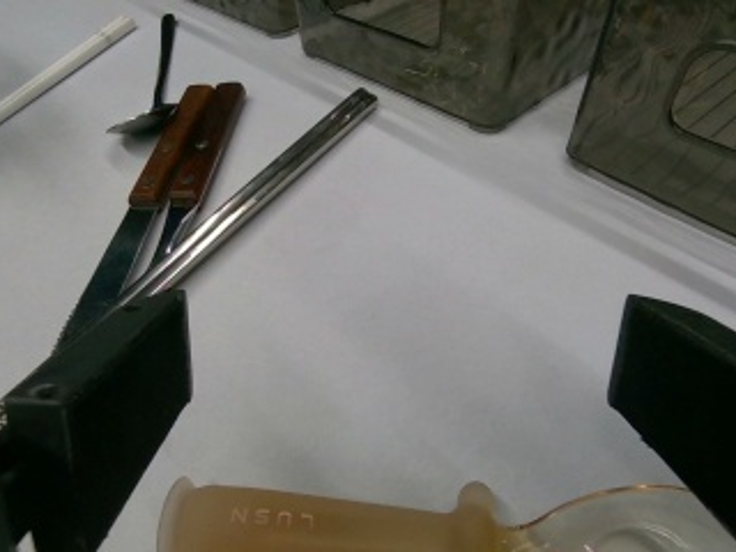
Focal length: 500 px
(1) Give me the depth of the small amber-handled spoon @ <323, 520>.
[A] 1.0in [B] 9.4in [C] 2.2in [D] 4.5in
Solution: [D] 4.5in
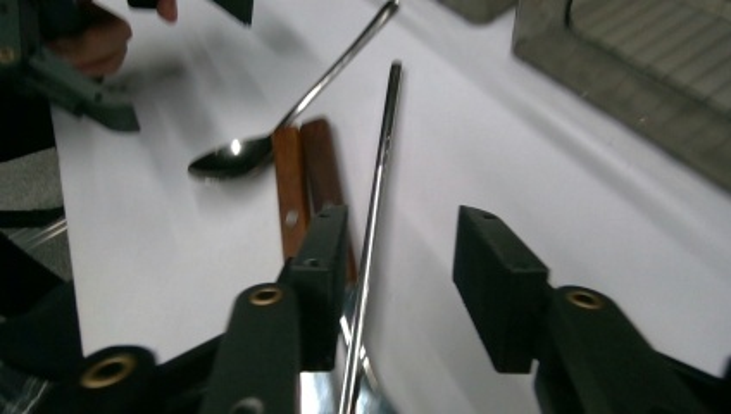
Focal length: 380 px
(2) Give me the depth of the chopstick @ <376, 185>.
[A] 22.9in [B] 13.0in [C] 7.4in
Solution: [C] 7.4in
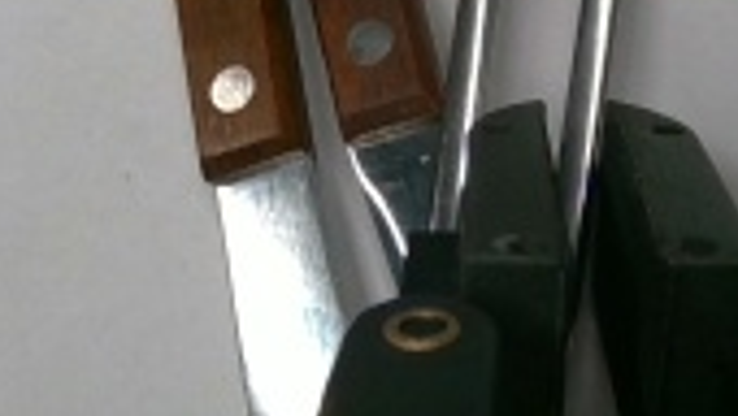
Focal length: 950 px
(3) Give me the depth of the spot at <640, 175>.
[A] 1.9in [B] 1.1in [C] 3.1in
Solution: [C] 3.1in
